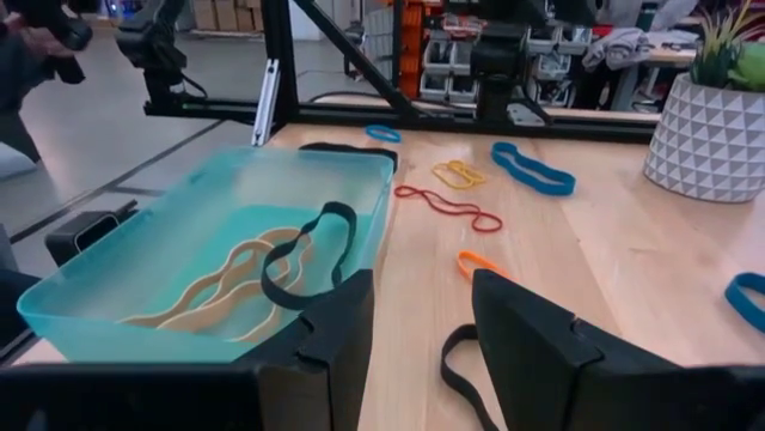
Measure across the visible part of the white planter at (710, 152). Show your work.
Actual size ≈ 12.2 cm
Edge pixels: (699, 197), (726, 90)
Size in the image = √((726 - 699)² + (197 - 90)²) = 110 px
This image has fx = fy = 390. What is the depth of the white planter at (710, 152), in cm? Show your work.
Depth = focal length × actual size / size in the image = 390 × 12.2 / 110 = 43.3 cm
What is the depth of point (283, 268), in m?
0.335
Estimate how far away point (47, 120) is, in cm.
320.1
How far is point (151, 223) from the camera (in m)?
0.313
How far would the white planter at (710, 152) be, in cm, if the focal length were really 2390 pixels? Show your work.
Depth = focal length × actual size / size in the image = 2390 × 12.2 / 110 = 265.1 cm
